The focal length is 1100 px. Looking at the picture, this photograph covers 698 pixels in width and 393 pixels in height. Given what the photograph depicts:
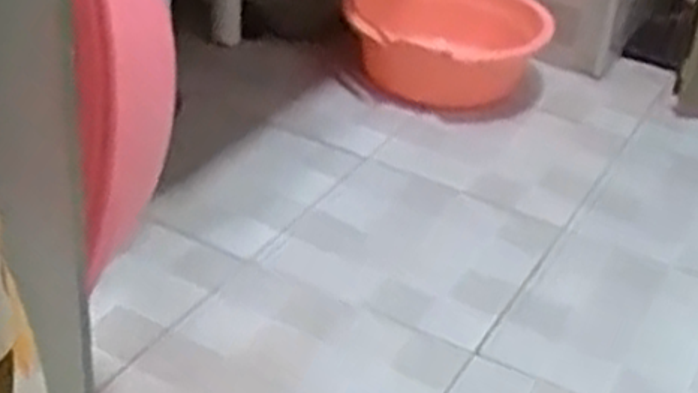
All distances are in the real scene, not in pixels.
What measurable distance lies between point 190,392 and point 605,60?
1.072m

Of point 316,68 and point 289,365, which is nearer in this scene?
point 289,365

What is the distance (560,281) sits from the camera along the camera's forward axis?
1339 mm

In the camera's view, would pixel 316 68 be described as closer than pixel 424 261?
No

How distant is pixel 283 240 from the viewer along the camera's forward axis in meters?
1.389

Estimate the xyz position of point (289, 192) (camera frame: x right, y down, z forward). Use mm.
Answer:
(-81, -5, 1512)

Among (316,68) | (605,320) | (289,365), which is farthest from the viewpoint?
(316,68)

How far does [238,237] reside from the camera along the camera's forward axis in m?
1.400

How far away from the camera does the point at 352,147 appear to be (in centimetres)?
174.6

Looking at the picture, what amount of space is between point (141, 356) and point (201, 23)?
37.05 inches

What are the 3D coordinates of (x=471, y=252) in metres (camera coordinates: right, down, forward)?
(0.156, 0.072, 1.398)

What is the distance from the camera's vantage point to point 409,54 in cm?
178.8

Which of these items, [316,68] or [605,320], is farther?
[316,68]

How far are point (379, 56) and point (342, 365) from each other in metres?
0.731

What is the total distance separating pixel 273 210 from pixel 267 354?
288 millimetres

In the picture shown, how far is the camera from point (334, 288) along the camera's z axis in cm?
133.3

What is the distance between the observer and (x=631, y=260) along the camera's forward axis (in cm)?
137.7

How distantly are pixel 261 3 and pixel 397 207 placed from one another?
685mm

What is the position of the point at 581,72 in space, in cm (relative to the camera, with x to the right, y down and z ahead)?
(42.0, -22.3, 195.9)

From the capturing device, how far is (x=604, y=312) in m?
1.323

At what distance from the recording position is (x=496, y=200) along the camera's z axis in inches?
57.62

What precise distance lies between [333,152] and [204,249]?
0.334 m

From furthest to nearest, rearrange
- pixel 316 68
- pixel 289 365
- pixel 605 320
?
pixel 316 68, pixel 605 320, pixel 289 365
